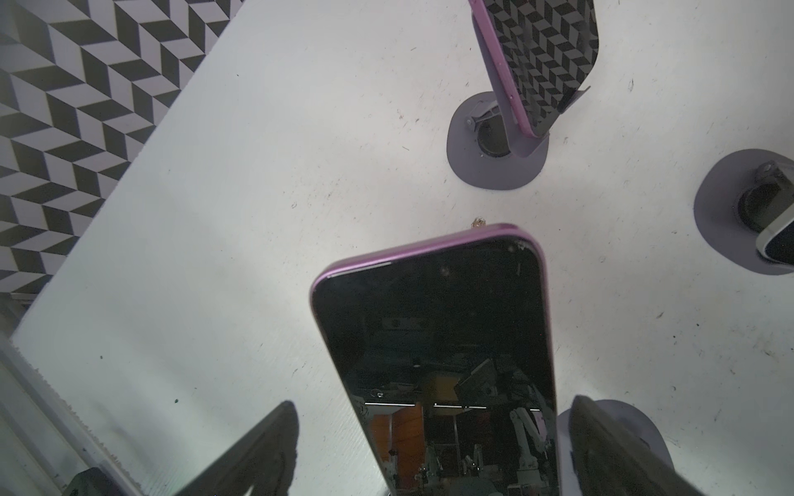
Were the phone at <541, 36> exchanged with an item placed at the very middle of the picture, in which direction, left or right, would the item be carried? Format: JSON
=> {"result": "right"}
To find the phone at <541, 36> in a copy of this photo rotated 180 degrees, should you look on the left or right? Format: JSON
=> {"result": "left"}
